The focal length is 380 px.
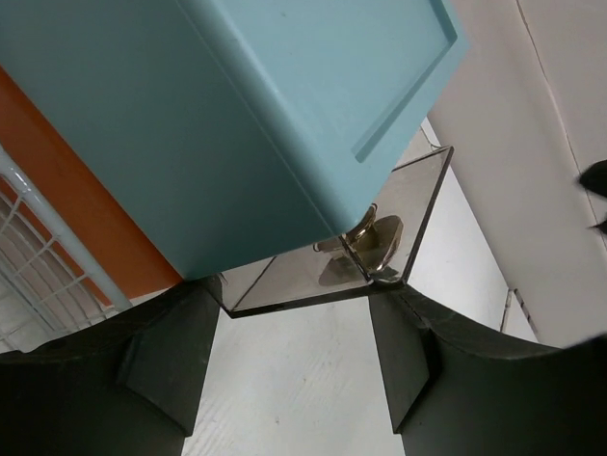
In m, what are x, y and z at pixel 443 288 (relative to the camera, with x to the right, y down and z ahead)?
(0.161, 0.070, 0.429)

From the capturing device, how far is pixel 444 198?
0.496m

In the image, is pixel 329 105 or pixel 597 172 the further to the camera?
pixel 597 172

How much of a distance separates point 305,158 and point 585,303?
0.659 meters

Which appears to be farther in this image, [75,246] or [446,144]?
[446,144]

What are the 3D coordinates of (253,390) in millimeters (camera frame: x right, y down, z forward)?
(-29, 97, 222)

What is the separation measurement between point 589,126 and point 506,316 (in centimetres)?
27.5

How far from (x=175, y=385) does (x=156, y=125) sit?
2.58 inches

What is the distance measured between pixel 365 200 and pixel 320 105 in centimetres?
2.2

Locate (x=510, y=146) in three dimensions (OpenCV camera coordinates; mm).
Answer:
(278, -110, 502)

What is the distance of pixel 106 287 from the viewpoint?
112 mm

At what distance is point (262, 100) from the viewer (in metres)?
0.068

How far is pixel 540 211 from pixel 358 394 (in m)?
0.406

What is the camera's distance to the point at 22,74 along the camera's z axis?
0.093 meters

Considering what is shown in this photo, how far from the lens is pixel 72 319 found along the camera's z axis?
0.165 metres

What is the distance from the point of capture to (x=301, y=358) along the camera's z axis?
0.833 ft

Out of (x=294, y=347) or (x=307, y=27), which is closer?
(x=307, y=27)

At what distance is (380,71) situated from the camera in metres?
0.108

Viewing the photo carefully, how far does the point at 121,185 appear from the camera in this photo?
0.334 ft

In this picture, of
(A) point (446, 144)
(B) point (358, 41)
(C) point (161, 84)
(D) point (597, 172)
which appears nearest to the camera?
(C) point (161, 84)

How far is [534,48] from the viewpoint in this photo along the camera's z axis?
0.437 metres

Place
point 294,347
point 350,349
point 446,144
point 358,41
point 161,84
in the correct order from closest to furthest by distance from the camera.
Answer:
point 161,84, point 358,41, point 294,347, point 350,349, point 446,144

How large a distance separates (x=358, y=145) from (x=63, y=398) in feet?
0.242
